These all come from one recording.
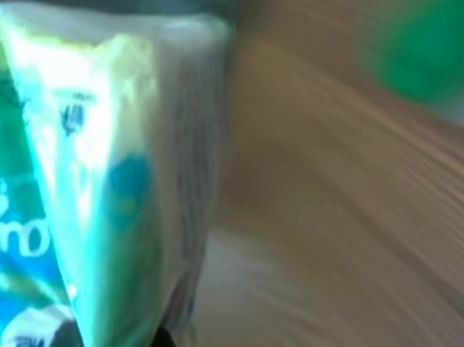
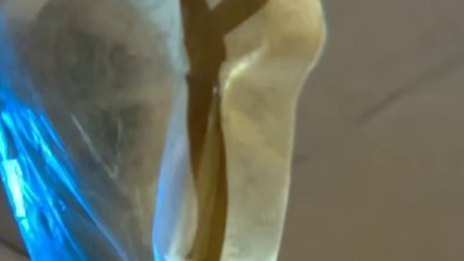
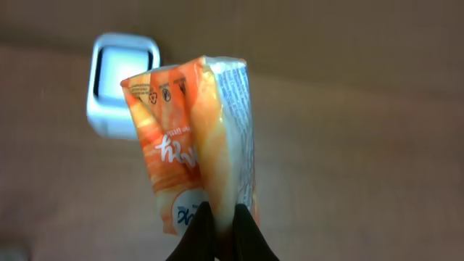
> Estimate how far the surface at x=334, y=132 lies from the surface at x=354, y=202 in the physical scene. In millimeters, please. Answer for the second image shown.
roughly 52 millimeters
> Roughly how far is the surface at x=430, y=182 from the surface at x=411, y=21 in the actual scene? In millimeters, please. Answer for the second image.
Approximately 96 millimeters.
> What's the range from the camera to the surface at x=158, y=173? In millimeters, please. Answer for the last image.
About 99 millimeters.
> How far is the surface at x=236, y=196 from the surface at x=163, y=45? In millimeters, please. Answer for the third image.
It comes to 342 millimeters.
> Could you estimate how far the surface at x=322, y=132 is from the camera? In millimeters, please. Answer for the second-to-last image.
About 243 millimeters.
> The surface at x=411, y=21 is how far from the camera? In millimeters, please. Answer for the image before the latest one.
Looks like 205 millimeters.
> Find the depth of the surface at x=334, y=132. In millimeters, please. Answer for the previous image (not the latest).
The depth is 243 millimeters.
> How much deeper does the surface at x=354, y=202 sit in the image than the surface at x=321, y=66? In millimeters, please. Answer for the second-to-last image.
The gap is 52 millimeters.
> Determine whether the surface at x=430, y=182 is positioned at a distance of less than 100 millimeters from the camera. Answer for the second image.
no
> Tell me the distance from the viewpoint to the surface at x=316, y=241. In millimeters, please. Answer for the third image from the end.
415 millimeters, roughly.
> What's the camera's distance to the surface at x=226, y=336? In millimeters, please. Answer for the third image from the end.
That's 466 millimeters.
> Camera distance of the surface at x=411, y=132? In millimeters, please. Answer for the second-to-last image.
Its depth is about 240 millimeters.
